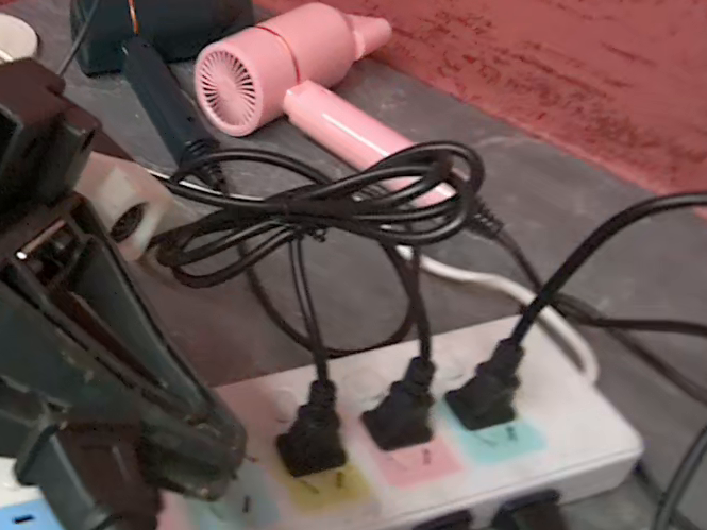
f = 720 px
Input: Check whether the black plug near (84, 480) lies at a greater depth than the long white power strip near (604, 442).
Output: no
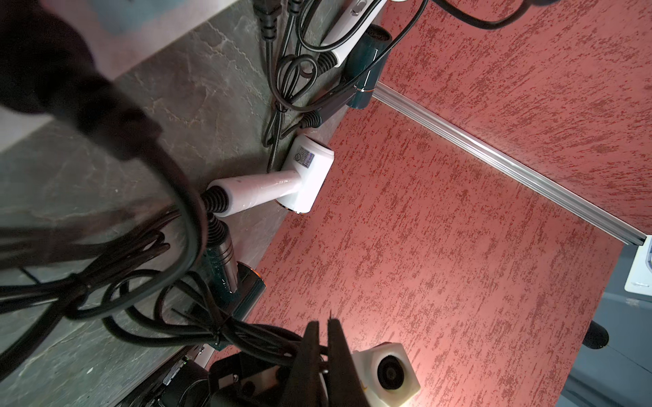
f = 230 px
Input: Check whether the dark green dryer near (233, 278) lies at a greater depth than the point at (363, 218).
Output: no
